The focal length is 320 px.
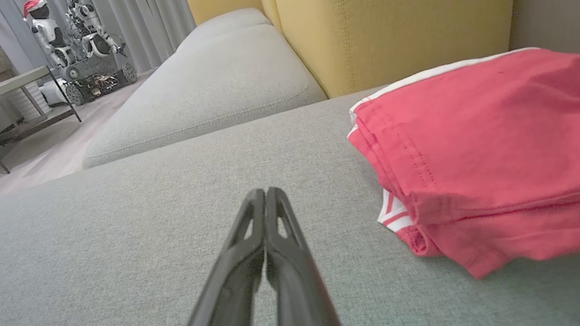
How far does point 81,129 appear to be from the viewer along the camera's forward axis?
7.071 ft

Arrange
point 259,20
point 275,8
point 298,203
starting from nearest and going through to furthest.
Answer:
1. point 298,203
2. point 275,8
3. point 259,20

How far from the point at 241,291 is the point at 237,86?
0.659 m

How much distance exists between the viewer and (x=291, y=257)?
75mm

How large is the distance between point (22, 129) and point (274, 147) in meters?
3.043

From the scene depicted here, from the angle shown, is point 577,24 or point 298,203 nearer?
point 298,203

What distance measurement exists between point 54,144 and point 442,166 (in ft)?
8.197

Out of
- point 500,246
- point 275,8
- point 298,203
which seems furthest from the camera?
point 275,8

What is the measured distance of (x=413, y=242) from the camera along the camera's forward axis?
20.1 cm

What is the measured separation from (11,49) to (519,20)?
405.0cm

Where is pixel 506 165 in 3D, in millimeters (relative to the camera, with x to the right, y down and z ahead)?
(111, 1, 171)

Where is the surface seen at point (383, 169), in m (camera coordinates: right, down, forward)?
(0.058, 0.004, 0.204)

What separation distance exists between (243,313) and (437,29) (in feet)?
1.928

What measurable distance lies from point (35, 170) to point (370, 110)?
206.7 centimetres

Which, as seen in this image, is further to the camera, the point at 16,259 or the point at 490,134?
the point at 16,259

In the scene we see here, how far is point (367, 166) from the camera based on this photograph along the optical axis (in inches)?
11.11

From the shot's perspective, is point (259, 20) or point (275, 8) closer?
point (275, 8)

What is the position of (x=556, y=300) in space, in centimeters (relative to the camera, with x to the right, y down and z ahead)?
(13.6, 7.0, 16.5)

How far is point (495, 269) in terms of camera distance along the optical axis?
175 millimetres

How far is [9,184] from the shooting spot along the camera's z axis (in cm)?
157.8

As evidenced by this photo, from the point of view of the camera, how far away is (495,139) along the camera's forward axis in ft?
0.590

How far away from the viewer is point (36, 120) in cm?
273.3

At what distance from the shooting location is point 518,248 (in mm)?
155
